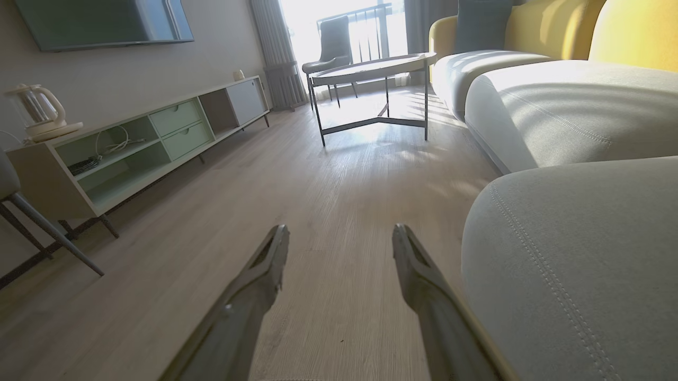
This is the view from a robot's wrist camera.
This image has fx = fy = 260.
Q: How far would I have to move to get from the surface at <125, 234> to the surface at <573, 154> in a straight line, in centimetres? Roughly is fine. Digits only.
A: 176
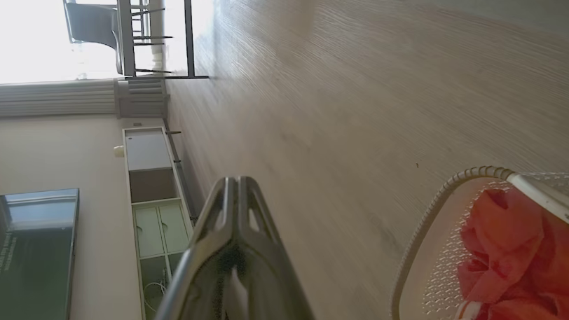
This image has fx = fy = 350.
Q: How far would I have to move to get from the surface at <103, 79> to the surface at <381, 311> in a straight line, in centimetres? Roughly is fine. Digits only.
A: 349
